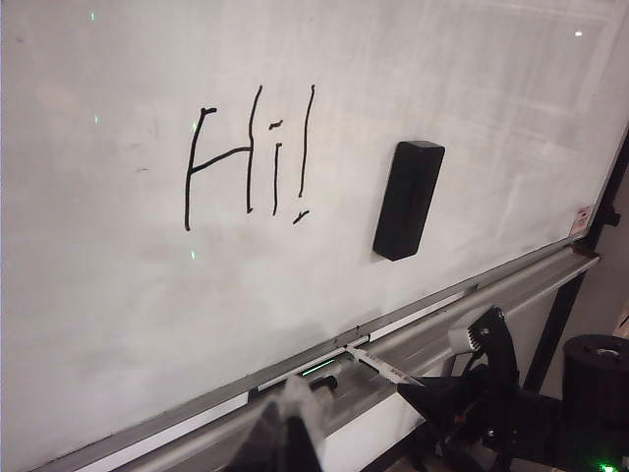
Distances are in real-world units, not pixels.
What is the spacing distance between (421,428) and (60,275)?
1.655m

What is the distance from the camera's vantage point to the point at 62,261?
0.859ft

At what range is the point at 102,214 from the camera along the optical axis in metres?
0.267

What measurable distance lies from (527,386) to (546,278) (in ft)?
1.986

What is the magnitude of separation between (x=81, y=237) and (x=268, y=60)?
6.49 inches

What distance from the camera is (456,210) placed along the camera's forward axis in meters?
0.588

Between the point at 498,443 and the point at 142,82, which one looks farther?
the point at 498,443

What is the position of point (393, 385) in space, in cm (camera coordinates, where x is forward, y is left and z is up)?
(49.6, -7.8, -16.5)

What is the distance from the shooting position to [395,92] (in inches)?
16.06

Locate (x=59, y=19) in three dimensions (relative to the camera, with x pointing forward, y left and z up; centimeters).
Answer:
(21.5, 12.7, 10.5)

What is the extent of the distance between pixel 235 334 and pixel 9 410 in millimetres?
165

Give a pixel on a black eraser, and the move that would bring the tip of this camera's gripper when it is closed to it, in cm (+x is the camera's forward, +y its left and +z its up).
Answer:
(407,201), offset (35.5, -9.5, 7.4)

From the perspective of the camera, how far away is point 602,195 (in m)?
1.037

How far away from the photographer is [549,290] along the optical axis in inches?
31.60

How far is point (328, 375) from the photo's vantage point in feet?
1.618

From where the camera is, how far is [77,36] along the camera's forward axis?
22.3 cm

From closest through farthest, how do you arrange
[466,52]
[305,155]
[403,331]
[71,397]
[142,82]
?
[142,82], [71,397], [305,155], [466,52], [403,331]

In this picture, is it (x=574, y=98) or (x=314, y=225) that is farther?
(x=574, y=98)
